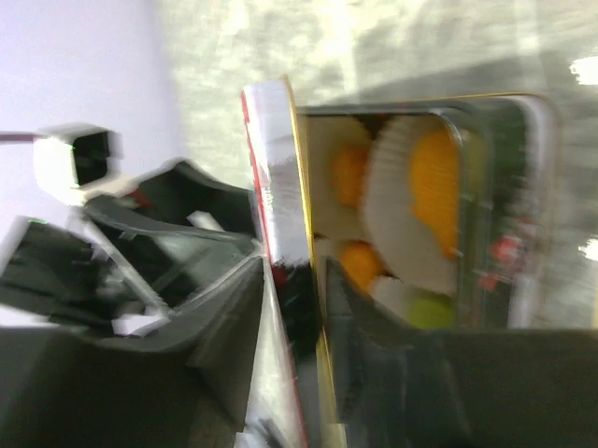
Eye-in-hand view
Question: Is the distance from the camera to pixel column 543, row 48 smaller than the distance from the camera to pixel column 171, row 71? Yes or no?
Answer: Yes

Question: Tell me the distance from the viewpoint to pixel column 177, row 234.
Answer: Pixel column 177, row 234 appears at a camera distance of 9.4 inches.

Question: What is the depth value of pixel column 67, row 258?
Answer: The z-distance from the camera to pixel column 67, row 258 is 11.8 inches.

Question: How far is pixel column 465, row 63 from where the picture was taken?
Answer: The camera sees pixel column 465, row 63 at a depth of 6.2 inches.

